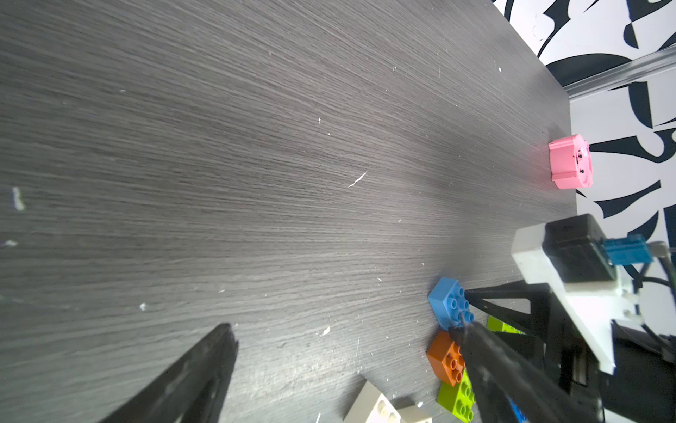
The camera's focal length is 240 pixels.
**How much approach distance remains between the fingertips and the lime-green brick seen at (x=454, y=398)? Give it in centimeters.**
About 6.1cm along the axis.

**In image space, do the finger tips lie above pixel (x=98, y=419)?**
Yes.

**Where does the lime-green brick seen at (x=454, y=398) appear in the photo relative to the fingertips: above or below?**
In the photo, the lime-green brick seen at (x=454, y=398) is below the fingertips.

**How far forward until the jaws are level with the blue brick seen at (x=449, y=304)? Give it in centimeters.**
Close to 10.4cm.

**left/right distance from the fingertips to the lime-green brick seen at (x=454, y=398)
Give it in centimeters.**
For the lime-green brick seen at (x=454, y=398): 10.6cm to the right.

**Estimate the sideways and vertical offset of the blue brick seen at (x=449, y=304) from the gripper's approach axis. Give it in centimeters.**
The alignment correction needed for the blue brick seen at (x=449, y=304) in the gripper's own frame is 10.4cm to the right and 10.2cm down.

